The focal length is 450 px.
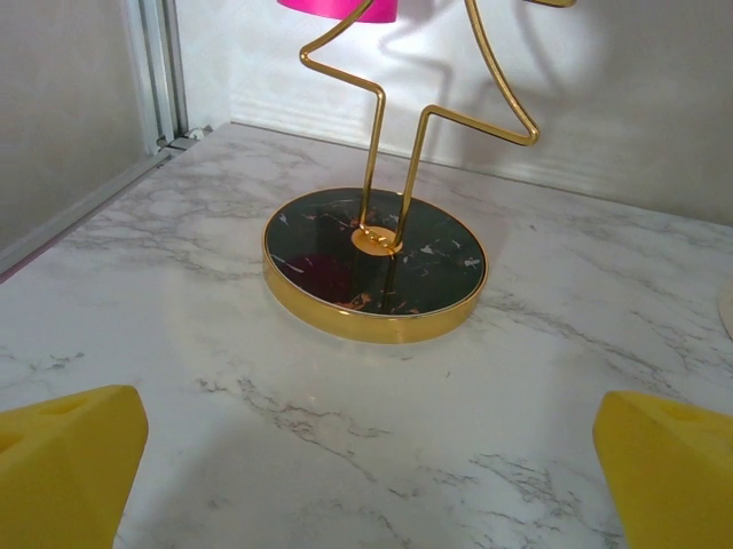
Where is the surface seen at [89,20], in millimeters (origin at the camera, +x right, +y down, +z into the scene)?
(-233, -214, 375)

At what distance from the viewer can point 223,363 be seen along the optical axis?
0.24 meters

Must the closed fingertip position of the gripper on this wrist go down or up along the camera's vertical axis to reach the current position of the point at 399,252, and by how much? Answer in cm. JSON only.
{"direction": "up", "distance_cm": 4.3}

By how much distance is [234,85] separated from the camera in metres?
0.48

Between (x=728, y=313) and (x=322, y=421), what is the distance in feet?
0.98

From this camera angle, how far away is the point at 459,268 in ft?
0.98

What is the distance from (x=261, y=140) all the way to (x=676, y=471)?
461 millimetres

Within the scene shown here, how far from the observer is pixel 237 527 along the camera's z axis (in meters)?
0.17

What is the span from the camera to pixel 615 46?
0.39 meters

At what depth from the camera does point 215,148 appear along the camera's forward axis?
0.44 meters

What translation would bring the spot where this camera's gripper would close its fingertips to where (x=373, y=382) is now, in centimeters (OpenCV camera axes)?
(0.4, 2.9, 14.5)

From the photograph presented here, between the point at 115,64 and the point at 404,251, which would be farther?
the point at 115,64

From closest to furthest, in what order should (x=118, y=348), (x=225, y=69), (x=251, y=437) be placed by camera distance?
(x=251, y=437), (x=118, y=348), (x=225, y=69)

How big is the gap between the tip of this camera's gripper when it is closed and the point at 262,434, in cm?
13.1

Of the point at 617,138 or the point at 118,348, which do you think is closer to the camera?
the point at 118,348

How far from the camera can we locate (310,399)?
0.23 meters

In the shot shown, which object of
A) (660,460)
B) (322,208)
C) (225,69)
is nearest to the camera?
(660,460)

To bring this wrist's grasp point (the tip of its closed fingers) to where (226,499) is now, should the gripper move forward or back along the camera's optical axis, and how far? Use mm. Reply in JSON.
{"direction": "forward", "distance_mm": 88}

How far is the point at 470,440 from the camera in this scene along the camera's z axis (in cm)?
21.9

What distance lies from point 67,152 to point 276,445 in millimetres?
332

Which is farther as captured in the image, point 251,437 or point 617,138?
point 617,138

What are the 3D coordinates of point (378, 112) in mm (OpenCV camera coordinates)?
(8, -95, 265)

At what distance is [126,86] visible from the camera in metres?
0.43

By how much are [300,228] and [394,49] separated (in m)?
0.23

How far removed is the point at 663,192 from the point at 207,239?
444 mm

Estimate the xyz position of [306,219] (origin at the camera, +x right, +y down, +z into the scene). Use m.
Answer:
(-0.042, -0.038, 0.319)

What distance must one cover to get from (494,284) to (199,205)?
23.5 cm
